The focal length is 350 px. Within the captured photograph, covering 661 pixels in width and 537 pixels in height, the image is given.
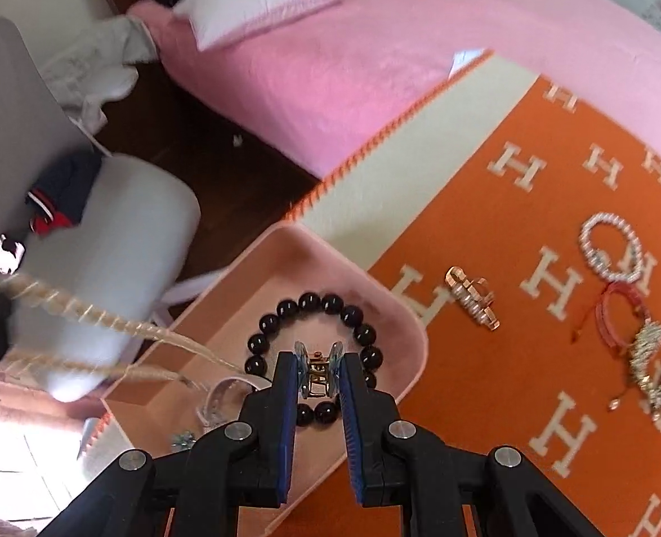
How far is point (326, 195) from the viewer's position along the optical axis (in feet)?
1.019

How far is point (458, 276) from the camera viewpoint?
10.58 inches

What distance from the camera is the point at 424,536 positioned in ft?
0.150

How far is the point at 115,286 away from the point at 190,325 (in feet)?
1.275

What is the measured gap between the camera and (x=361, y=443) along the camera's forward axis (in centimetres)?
7.6

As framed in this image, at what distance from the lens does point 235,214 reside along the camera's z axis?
1.201 m

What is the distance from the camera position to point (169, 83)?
4.264 feet

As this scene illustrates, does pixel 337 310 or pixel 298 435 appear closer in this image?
pixel 298 435

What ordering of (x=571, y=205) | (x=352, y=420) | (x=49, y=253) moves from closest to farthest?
(x=352, y=420) < (x=571, y=205) < (x=49, y=253)

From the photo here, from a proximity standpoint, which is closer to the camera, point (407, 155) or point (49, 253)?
point (407, 155)

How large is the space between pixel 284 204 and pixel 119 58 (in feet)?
3.199

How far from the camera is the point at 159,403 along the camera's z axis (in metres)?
0.245

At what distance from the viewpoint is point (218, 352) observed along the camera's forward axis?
0.261 m

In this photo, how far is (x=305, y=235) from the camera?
25.2cm

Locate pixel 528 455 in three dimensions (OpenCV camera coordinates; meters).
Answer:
(0.156, 0.141, 0.205)

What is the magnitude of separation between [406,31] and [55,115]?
919mm

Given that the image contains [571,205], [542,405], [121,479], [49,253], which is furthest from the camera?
[49,253]

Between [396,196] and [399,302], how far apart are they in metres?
0.119

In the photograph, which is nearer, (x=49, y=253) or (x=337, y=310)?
(x=337, y=310)

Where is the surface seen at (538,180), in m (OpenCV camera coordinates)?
(0.218, -0.092, 0.305)

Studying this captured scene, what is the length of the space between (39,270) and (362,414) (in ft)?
2.791

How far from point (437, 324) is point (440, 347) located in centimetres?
1.8

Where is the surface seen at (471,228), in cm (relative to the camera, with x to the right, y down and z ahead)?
(12.5, -3.5, 28.6)
